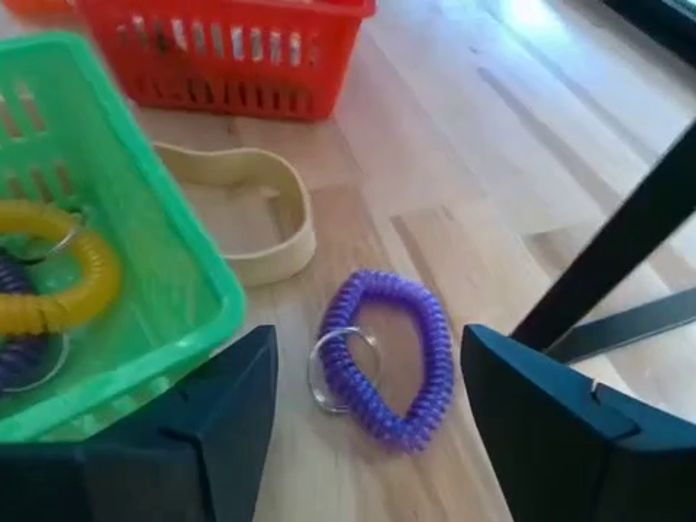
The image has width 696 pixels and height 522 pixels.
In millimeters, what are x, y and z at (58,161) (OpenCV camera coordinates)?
(-98, -33, 154)

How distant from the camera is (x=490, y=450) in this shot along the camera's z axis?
0.303 ft

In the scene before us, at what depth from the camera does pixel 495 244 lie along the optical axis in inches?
7.14

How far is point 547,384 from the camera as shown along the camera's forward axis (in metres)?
0.075

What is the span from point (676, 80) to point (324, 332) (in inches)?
10.92

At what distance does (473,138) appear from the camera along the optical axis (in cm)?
22.2

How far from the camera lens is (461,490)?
124 millimetres

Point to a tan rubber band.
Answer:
(245,210)

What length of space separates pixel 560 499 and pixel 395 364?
0.076 meters

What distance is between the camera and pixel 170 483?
4.9 cm

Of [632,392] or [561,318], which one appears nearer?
[561,318]

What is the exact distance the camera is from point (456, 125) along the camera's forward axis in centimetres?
22.7

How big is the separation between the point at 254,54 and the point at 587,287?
14.3cm

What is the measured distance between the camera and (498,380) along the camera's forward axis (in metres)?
0.088

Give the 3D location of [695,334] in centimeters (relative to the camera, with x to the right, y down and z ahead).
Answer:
(12.2, 2.6, 16.7)

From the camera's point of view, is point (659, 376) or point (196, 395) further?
point (659, 376)

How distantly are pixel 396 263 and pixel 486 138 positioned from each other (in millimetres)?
92
